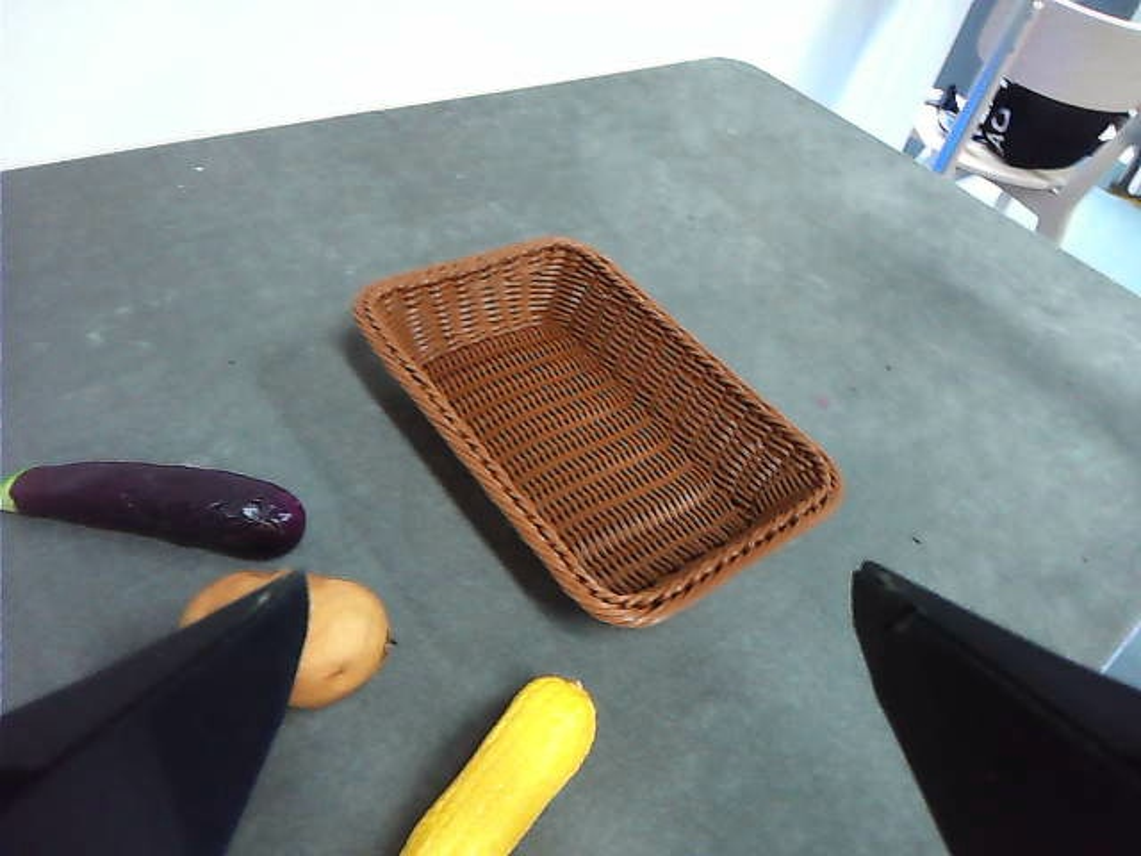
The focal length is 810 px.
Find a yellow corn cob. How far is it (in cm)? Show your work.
Position in the image: (537, 748)
Endpoints: (474, 756), (543, 810)
Size in the image = sqrt((543 - 474)^2 + (810 - 756)^2) = 88 px
Actual size ≈ 3.8 cm
Depth = focal length * actual size / size in the image = 810 * 3.8 / 88 = 35.0 cm
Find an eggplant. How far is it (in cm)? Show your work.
Position in the image: (191, 507)
Endpoints: (19, 472), (303, 528)
Size in the image = sqrt((303 - 19)^2 + (528 - 472)^2) = 289 px
Actual size ≈ 15.5 cm
Depth = focal length * actual size / size in the image = 810 * 15.5 / 289 = 43.4 cm
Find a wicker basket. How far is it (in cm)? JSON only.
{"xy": [644, 471], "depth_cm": 54.5}
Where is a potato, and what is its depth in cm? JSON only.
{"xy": [346, 641], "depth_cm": 37.1}
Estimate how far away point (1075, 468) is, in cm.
64.2
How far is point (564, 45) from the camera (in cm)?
96.6
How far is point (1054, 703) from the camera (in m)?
0.086
